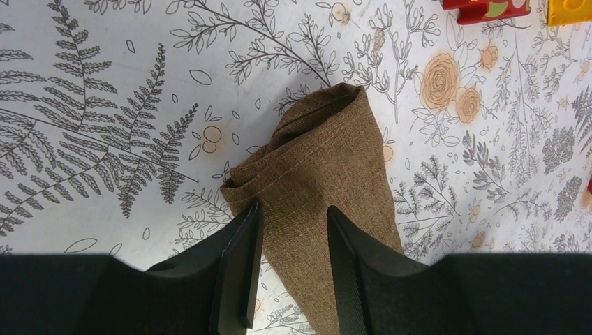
camera to the spot at pixel (461, 316) distance pls
(in cm) Number only. 3.3
Range to the spot at pixel (190, 138) (cm)? Number only. 14.2
how much behind the spot at pixel (500, 44) is the spot at pixel (514, 220)
(in cm) Number only. 8.9
Could you tell me how far apart the spot at pixel (190, 138) and the spot at pixel (514, 220) really are (cm)? Number only. 34.2
In this picture, how far from the camera is the spot at pixel (55, 127) (cm)? Number only. 11.7
